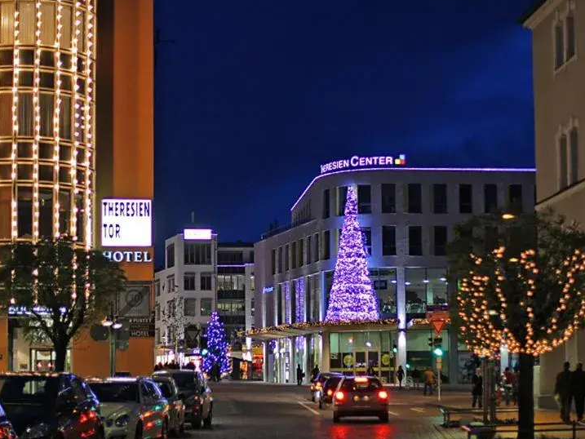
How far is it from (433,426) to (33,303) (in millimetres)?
14248

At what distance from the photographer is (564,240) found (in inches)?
1072

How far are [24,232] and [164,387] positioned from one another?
25.6m

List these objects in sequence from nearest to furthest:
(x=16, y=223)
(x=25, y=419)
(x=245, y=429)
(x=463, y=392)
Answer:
(x=25, y=419), (x=245, y=429), (x=16, y=223), (x=463, y=392)

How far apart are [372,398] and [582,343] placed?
389 inches

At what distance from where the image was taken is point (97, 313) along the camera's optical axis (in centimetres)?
4347

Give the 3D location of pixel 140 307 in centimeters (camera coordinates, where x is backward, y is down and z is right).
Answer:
(-4995, 352, -609)

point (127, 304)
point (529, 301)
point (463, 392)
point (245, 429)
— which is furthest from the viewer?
point (463, 392)

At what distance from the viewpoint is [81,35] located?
58.5 metres

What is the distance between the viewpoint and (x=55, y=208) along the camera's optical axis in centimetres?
5683

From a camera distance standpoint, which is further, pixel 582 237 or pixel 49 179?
pixel 49 179

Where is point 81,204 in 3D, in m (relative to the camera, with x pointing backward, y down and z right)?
(-58.28, -0.71, -9.86)

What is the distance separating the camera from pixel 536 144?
5170 cm

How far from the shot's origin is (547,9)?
4927 centimetres

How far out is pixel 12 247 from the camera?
4418 cm

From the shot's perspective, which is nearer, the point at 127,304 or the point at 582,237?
the point at 582,237

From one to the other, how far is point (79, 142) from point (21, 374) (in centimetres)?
3707

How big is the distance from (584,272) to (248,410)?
83.6 ft

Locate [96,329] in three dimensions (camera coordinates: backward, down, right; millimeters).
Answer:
(-41041, 3619, -6457)

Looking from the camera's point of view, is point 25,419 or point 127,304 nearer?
point 25,419

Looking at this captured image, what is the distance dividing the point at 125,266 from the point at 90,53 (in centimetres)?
1027

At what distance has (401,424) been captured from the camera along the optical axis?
38265mm

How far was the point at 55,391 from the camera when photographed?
2142 cm
